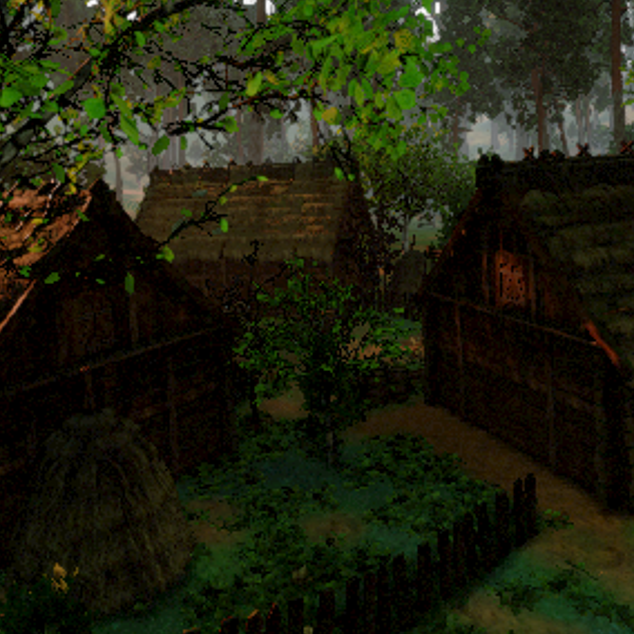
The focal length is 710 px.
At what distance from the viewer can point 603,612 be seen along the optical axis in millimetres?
14064

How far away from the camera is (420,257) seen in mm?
37753

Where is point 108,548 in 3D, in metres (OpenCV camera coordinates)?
(-3.72, 3.92, 13.82)

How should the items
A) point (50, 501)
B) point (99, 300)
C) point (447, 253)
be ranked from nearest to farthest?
point (50, 501), point (99, 300), point (447, 253)

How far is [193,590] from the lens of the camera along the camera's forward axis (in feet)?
48.6

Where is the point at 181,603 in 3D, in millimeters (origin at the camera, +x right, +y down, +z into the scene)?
(-2506, 5082, 14595)

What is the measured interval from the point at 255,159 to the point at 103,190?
58.4 m

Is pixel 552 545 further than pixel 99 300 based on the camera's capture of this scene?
No

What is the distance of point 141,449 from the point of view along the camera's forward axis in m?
14.7

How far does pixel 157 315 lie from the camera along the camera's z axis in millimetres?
19513

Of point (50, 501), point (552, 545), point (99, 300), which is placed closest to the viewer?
point (50, 501)

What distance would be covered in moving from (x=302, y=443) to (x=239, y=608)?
7680 mm

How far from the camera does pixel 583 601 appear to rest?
14434 mm

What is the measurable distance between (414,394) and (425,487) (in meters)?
6.79

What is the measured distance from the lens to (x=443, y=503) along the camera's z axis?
18.0m

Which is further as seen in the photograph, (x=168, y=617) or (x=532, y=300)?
(x=532, y=300)

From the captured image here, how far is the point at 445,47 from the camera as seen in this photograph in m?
8.37

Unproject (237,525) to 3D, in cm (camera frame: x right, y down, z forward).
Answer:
(-179, 445, 1735)

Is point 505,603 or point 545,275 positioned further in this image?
point 545,275

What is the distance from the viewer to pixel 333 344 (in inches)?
803

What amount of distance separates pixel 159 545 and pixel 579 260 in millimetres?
11426

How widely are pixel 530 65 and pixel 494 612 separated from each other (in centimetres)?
5944

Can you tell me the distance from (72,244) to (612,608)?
515 inches
